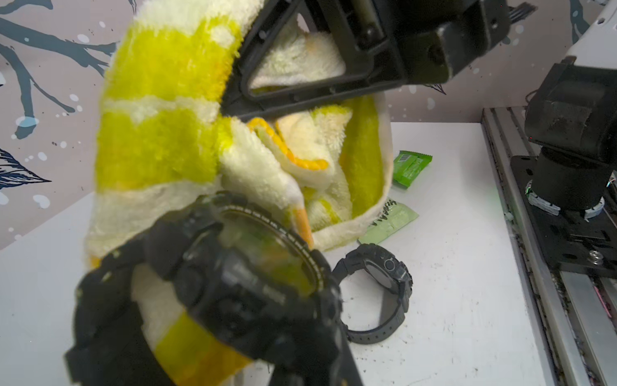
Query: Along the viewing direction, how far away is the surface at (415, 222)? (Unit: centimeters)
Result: The depth is 35.6 cm.
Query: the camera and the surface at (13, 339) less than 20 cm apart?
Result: no
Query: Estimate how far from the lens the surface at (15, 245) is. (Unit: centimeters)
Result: 45.5 cm.
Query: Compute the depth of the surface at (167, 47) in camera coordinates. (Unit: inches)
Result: Roughly 3.5 in.
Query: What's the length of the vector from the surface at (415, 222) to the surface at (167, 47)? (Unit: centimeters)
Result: The distance is about 33.4 cm.
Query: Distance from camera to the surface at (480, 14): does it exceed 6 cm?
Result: yes
